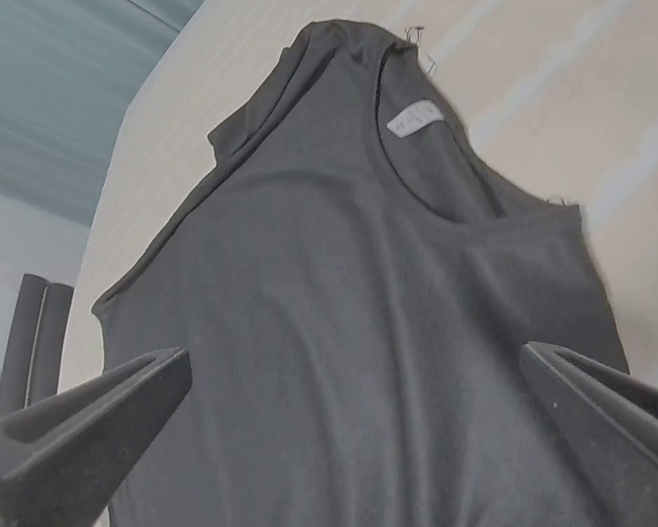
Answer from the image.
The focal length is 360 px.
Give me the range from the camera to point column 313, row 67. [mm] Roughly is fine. Approximately 308 mm
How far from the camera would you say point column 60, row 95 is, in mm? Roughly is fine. Approximately 1465 mm
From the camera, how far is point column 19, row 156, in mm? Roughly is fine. Approximately 1732 mm
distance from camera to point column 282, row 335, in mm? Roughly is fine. Approximately 259 mm
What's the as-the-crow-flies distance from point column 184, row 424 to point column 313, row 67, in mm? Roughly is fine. Approximately 356 mm
